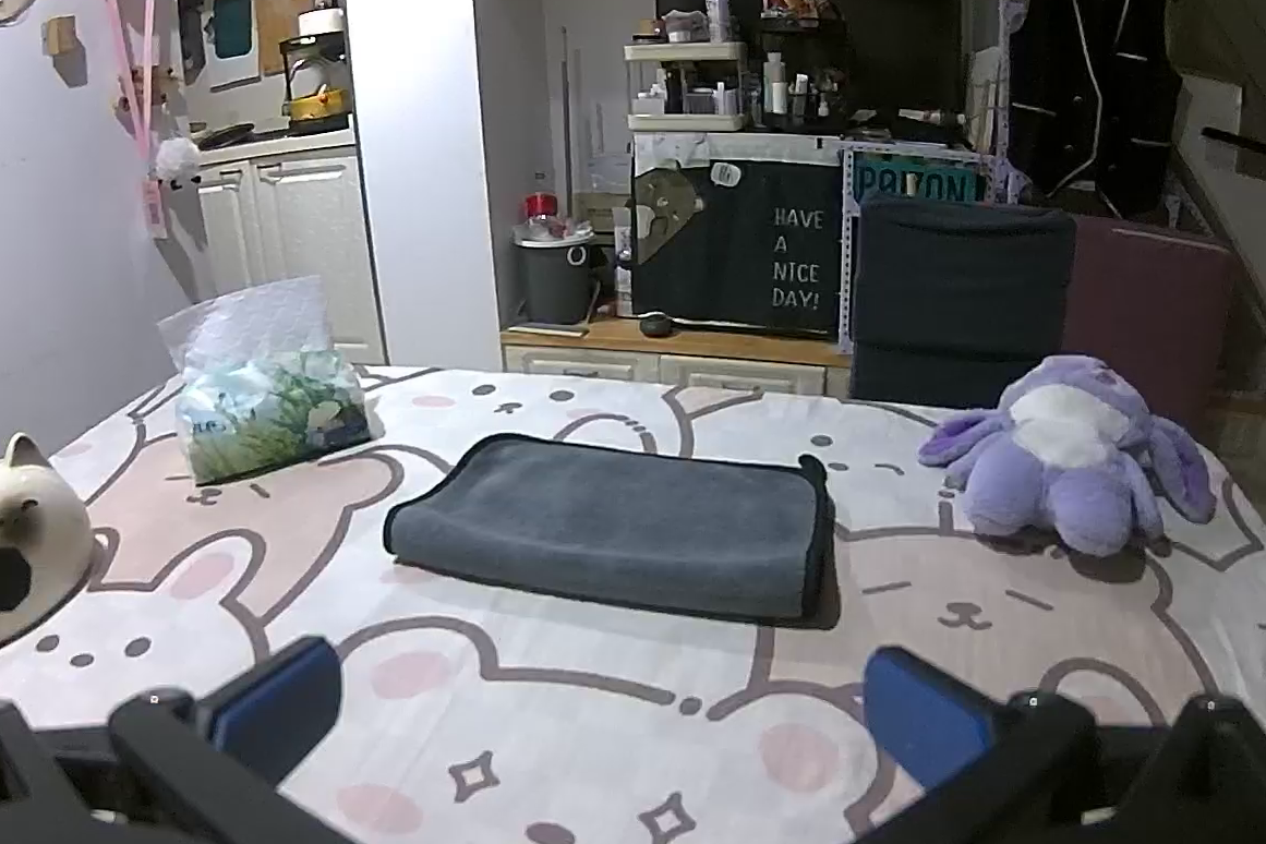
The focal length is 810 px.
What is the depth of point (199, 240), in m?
1.345
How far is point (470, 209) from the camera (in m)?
2.376
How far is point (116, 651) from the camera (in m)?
0.490
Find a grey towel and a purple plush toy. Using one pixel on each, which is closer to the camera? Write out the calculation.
Grey towel: at (571, 521), depth ~ 59.8 cm
Purple plush toy: at (1056, 457), depth ~ 53.5 cm
Comparison: 53.5 < 59.8
Closer: purple plush toy
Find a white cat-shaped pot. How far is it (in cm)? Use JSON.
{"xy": [26, 506], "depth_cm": 50.6}
